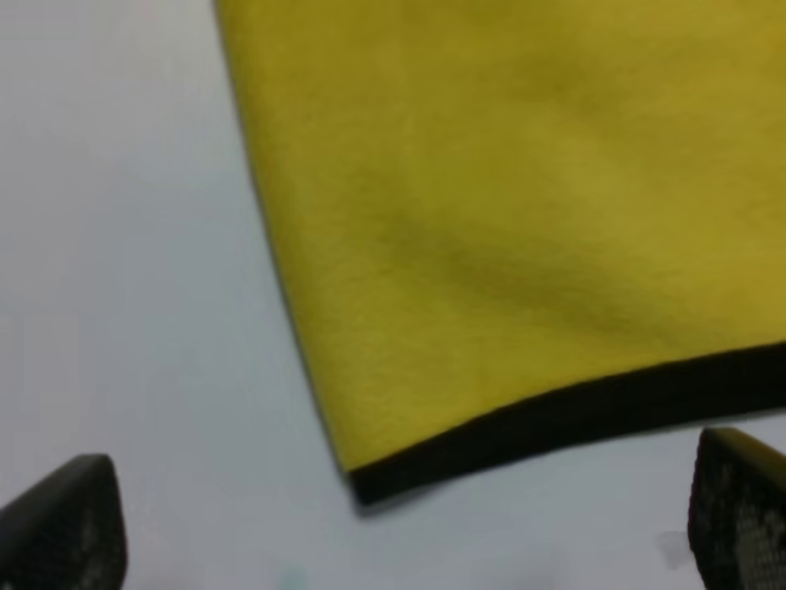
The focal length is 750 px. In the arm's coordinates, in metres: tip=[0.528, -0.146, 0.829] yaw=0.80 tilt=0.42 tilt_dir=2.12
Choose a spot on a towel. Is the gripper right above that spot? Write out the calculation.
Towel: pixel (525, 196)
Where the gripper would land: (366, 419)
Gap right in the image ≈ 0.040 m
Gap up in the image ≈ 0.057 m
Image right, in the arm's axes = (cos(yaw), sin(yaw)) = (cos(0.80), sin(0.80)) = (0.697, 0.717)
Image up, in the arm's axes = (-sin(yaw), cos(yaw)) = (-0.717, 0.697)
Move = gap right * image right + gap up * image up = 0.040 * (0.697, 0.717) + 0.057 * (-0.717, 0.697) = (-0.013, 0.068) m
Goal = tip + move = (0.528, -0.146) + (-0.013, 0.068) = (0.515, -0.078) m
Distance to move = sqrt((-0.013)^2 + 0.068^2) = 0.069 m
Lined up (within 0.02 m)? 0.069 >= 0.02, so no
